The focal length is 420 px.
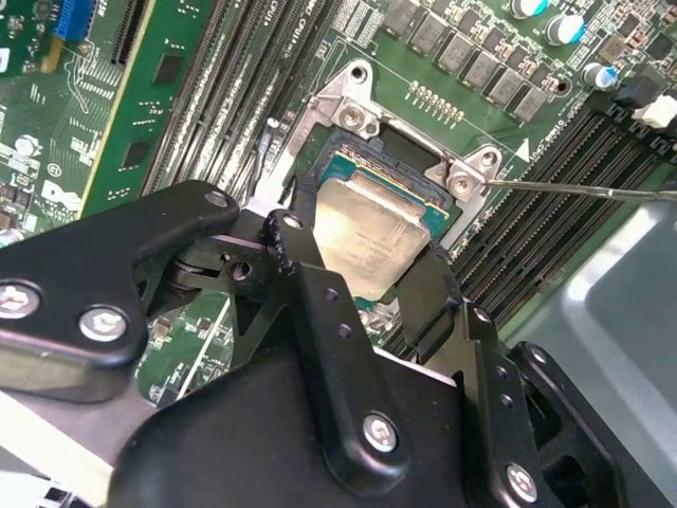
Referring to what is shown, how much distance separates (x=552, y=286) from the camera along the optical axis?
0.582 feet

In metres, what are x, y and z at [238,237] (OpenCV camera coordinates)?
(-0.024, -0.004, 0.104)

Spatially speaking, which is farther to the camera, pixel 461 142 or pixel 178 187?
pixel 461 142

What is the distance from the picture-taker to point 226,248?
10.0 cm

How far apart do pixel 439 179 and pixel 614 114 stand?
58mm

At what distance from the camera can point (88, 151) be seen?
0.508 feet

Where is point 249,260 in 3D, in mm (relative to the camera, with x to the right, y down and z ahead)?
(-22, 2, 104)

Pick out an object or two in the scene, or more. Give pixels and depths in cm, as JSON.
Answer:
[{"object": "chip", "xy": [370, 228], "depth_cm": 14.2}]

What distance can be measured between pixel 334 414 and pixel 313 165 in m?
0.108

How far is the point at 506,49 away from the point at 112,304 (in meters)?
0.136

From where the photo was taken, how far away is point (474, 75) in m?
0.133

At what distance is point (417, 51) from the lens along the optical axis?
136mm

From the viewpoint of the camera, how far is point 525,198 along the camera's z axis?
15.6 centimetres

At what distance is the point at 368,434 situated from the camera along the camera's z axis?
6.0cm

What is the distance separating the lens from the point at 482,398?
8.2 centimetres

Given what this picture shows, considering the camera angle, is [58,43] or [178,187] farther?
[58,43]

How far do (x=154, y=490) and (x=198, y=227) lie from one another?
2.26 inches

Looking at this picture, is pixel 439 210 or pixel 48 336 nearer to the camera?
pixel 48 336
